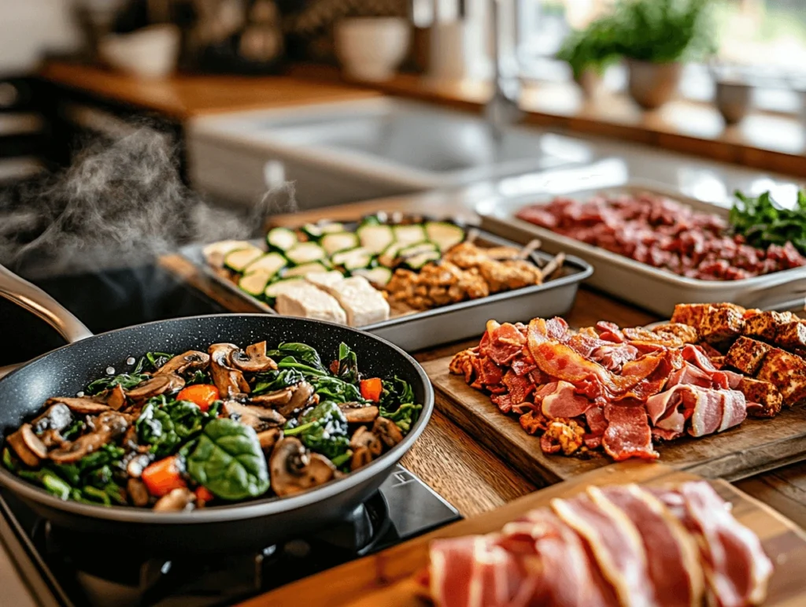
Query: How wide must the gripper open to fit around the raw bacon slice at (720,545) in inches? Digits only.
Result: 1.3
Query: Do you think the metal baking tray at (463,310) or the raw bacon slice at (720,545) is closer to the camera?
Result: raw bacon slice
Query: Can u tell how long the metal baking tray at (463,310) is
(Unit: inches) Digits only.
Result: 13.1
Query: What's the grasp width for the leafy green garnish at (229,461) in inches? Digits only.
Result: 1.8
Query: Depth of the leafy green garnish at (229,461) from the viewer in inches? Digits only.
Result: 32.7
Query: how far is the leafy green garnish at (229,461) from the metal baking tray at (463,310) in real life
(Unit: inches) Digits only.
Result: 13.9
